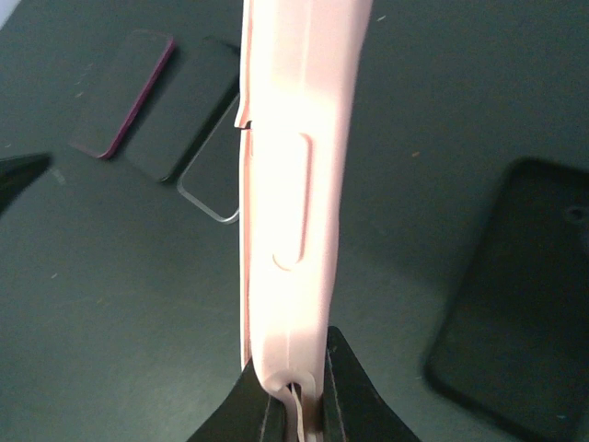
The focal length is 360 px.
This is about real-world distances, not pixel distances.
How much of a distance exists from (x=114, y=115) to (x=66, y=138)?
68 mm

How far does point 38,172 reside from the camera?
27.0 cm

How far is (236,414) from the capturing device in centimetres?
5.6

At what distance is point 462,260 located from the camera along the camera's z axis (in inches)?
8.53

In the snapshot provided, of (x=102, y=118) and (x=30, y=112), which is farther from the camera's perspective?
(x=30, y=112)

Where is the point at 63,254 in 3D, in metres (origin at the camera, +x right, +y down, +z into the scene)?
(-0.217, 0.031, 0.341)

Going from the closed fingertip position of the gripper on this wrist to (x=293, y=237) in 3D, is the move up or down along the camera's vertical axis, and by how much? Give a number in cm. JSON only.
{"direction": "up", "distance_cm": 3.1}

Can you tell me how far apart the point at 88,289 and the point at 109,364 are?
0.233 feet

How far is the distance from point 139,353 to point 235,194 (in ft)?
0.471

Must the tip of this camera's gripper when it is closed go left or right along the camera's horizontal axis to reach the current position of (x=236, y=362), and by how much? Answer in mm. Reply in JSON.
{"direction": "left", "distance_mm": 40}

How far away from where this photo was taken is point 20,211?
1.265 ft

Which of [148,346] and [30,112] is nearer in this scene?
[148,346]

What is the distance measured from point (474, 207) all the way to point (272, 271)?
20.9 centimetres

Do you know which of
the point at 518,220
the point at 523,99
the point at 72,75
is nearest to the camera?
the point at 518,220

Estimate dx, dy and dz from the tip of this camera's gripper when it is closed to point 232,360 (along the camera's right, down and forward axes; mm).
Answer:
(-43, 63, 154)

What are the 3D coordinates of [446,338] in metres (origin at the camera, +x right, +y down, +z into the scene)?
(0.090, 0.067, 0.207)

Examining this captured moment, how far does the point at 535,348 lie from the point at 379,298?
3.36 inches

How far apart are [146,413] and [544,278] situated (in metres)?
0.276

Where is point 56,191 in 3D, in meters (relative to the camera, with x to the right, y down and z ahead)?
(-0.246, -0.032, 0.374)

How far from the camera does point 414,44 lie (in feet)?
0.905

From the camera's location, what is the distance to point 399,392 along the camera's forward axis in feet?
0.679

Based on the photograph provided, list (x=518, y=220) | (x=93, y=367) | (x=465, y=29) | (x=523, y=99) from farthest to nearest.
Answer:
(x=93, y=367) > (x=465, y=29) > (x=523, y=99) > (x=518, y=220)

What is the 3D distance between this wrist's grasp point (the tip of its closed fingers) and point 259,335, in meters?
0.043

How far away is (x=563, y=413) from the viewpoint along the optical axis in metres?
0.178

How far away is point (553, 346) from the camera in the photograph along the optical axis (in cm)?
18.8

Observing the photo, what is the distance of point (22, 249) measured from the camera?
36.6 cm

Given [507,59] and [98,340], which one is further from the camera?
[98,340]
